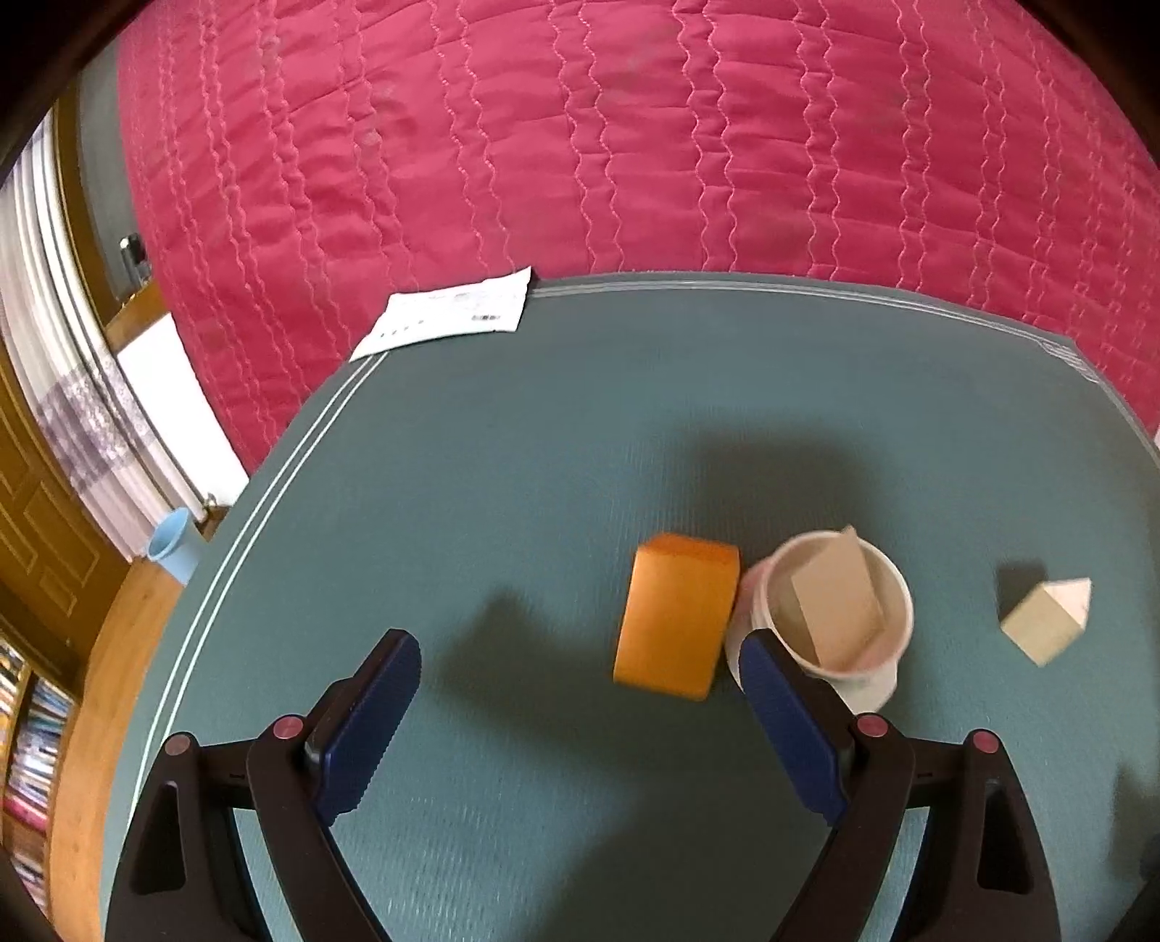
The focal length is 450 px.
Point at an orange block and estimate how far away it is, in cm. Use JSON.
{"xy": [678, 617], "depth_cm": 12.2}
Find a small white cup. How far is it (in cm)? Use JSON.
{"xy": [871, 692], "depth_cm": 10.0}
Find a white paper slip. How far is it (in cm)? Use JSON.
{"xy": [450, 319], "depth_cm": 32.4}
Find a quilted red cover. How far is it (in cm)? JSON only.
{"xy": [617, 130], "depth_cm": 26.7}
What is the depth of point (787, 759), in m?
0.076
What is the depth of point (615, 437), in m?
0.208
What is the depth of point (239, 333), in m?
0.424
